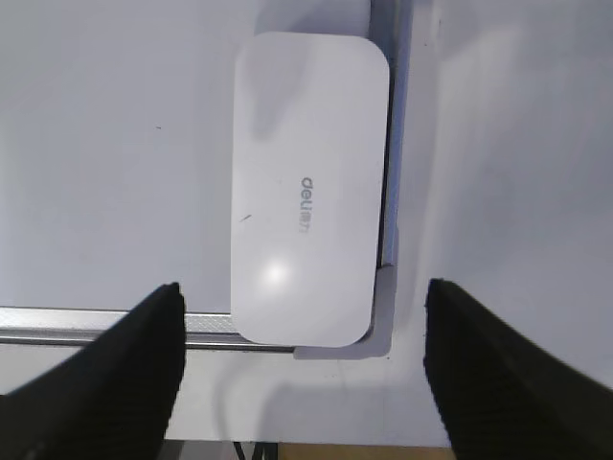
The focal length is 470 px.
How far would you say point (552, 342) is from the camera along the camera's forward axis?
254mm

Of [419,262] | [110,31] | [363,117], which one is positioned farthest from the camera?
[419,262]

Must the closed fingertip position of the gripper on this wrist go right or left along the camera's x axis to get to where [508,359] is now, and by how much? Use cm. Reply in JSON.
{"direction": "right", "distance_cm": 3.6}

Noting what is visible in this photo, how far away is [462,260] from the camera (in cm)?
24.3

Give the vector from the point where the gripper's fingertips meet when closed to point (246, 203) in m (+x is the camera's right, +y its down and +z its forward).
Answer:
(-0.024, -0.029, 0.070)

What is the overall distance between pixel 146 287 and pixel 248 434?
0.10 m

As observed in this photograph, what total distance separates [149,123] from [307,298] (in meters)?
0.11

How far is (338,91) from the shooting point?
186 mm

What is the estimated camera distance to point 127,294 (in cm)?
23.3

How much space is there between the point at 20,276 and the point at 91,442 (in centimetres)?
19.3

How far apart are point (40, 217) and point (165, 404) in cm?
15.8

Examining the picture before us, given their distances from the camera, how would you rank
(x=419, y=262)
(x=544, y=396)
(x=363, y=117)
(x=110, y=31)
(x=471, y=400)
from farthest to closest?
(x=419, y=262)
(x=110, y=31)
(x=363, y=117)
(x=471, y=400)
(x=544, y=396)

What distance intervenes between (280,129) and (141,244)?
94 millimetres

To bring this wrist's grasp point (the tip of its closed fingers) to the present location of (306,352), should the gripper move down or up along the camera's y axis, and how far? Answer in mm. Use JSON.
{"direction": "down", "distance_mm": 43}

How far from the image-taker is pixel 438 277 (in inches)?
9.66

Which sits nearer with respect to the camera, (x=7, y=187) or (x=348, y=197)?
(x=348, y=197)

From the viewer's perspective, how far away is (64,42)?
20.9 centimetres

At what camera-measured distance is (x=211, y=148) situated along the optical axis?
8.61 inches

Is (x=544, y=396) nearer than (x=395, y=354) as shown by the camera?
Yes

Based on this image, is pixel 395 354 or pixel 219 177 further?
pixel 395 354

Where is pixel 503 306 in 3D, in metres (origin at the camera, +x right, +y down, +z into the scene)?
(0.103, 0.049, 0.249)

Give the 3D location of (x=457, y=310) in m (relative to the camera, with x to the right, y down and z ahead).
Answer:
(0.031, 0.021, 0.100)

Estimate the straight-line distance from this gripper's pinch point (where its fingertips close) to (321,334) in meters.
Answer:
0.09

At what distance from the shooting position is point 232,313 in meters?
0.20

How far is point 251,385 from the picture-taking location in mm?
255

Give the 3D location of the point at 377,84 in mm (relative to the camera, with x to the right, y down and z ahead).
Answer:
(27, -51, 186)

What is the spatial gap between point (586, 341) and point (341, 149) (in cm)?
17.8
